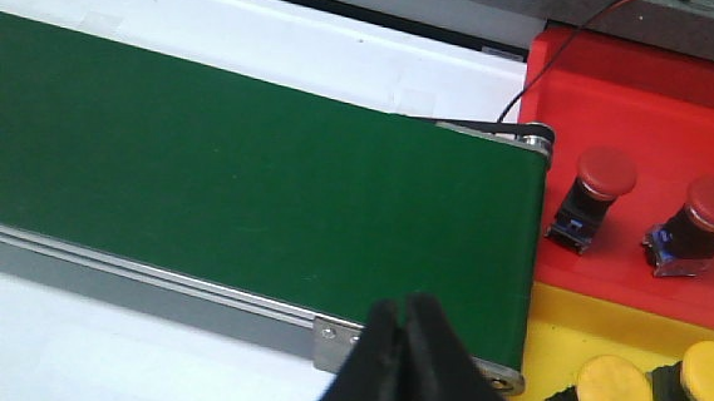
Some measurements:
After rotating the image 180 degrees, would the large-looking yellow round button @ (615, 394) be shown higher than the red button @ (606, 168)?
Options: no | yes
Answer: yes
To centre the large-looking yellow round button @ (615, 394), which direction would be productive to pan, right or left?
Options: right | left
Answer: right
